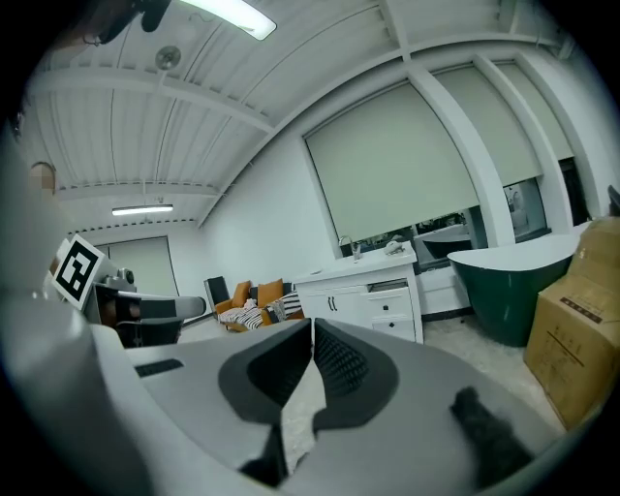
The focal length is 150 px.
distance between the spot at (389,200) and the spot at (215,297) (meters) = 4.1
distance between the spot at (263,322) and the spot at (377,124) (meters) = 2.6
distance between the spot at (325,201) and the spot at (206,320) (meters) = 4.2
which farther the spot at (437,223) or the spot at (206,320) = spot at (206,320)
the spot at (215,297) or the spot at (389,200) farther away = spot at (215,297)
proximity winner the spot at (263,322) vs the spot at (325,201) = spot at (263,322)
the spot at (377,124) camera distance (meters) = 1.3
